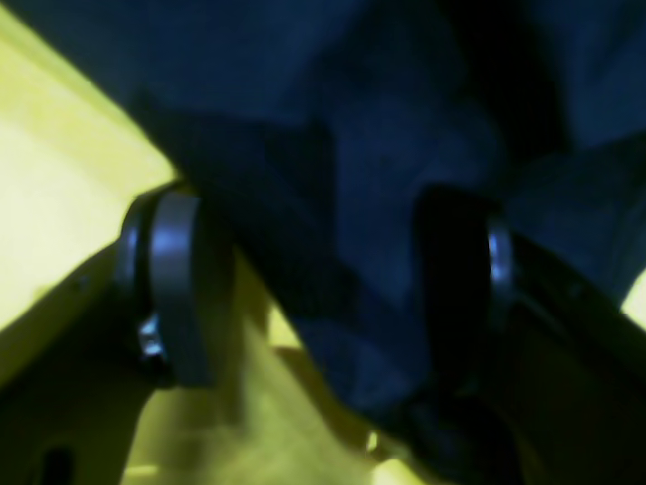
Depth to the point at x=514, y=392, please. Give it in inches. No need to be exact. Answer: Roughly 3 inches.
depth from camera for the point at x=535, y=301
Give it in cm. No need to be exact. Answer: Roughly 8 centimetres.
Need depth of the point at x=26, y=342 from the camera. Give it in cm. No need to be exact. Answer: Roughly 7 centimetres.
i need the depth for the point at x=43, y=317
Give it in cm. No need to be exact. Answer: Roughly 7 centimetres.
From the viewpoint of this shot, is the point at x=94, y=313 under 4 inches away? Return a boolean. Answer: True
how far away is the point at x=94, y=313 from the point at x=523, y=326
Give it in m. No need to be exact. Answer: Roughly 0.07 metres.
